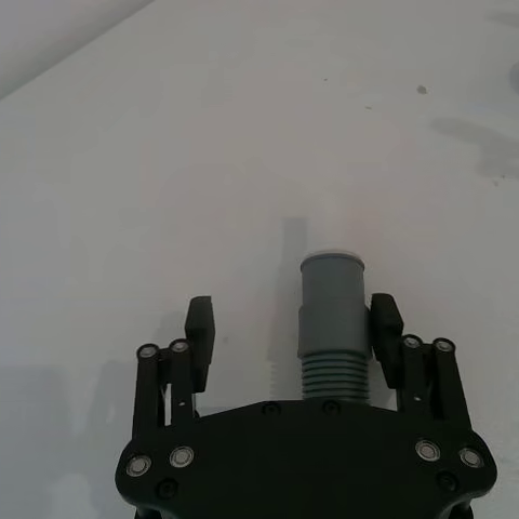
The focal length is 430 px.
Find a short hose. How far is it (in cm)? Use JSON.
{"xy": [334, 336], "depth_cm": 15.3}
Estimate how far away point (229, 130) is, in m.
0.221
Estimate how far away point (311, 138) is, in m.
0.213
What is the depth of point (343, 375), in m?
0.148
